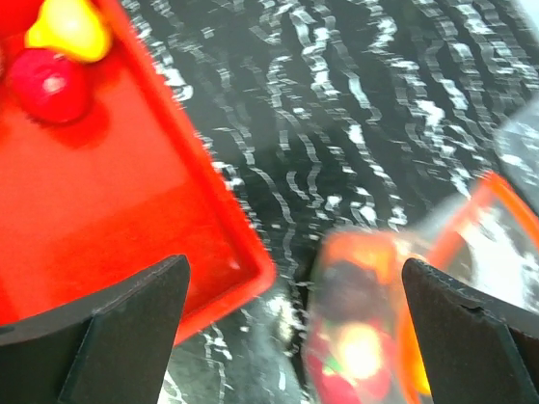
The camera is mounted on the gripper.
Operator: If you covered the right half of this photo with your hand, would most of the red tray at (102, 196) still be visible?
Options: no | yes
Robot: yes
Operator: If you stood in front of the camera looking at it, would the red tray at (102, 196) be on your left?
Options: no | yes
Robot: no
